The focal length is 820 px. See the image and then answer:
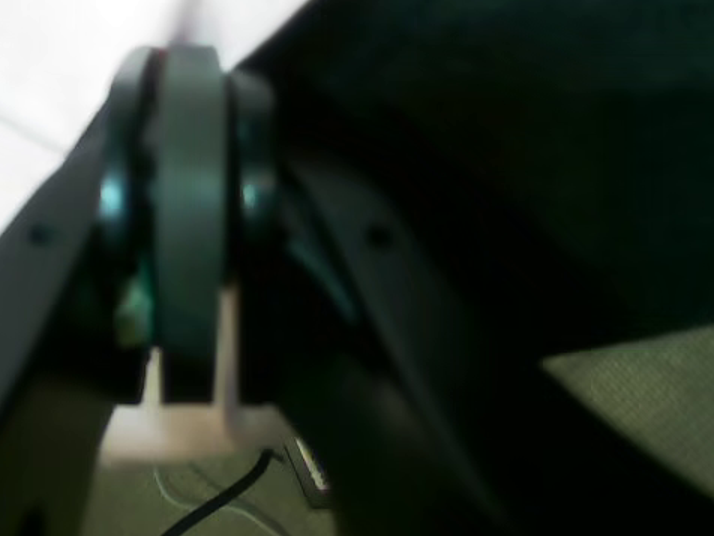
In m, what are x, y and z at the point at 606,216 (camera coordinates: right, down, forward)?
(0.032, -0.007, 0.117)

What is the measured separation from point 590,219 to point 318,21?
1.79 inches

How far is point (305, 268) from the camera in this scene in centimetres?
8.4

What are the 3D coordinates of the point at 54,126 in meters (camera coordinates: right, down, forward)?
(-0.045, -0.021, 0.117)

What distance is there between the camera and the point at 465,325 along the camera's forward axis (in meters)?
0.075

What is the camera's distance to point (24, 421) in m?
0.064

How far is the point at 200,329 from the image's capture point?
3.47 inches

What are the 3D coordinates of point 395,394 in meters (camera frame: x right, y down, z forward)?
(0.003, 0.010, 0.070)

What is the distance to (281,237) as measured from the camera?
0.088 m

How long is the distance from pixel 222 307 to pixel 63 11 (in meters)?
0.059

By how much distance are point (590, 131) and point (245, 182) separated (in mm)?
50

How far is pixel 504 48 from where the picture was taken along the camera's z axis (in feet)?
0.364

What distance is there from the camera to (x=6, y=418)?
6.0 cm

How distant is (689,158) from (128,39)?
77 millimetres

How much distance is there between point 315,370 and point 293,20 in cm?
5.1

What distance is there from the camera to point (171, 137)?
8.7cm

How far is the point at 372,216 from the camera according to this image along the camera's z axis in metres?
0.086
